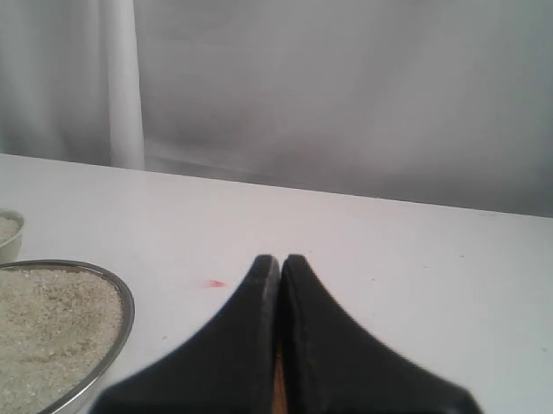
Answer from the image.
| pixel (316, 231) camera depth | 59.8 centimeters |
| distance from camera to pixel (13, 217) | 51.7 centimeters |
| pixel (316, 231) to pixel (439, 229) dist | 17.5 centimeters |
